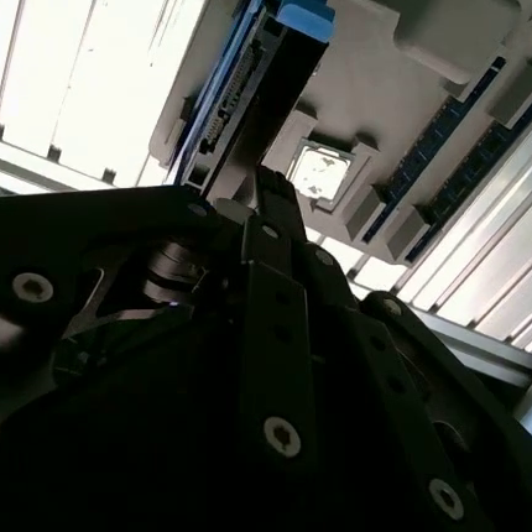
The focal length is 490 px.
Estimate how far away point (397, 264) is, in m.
0.346
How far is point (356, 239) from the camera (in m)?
0.331
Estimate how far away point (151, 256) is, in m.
0.109
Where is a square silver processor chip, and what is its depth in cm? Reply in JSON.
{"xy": [318, 172], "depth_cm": 31.9}
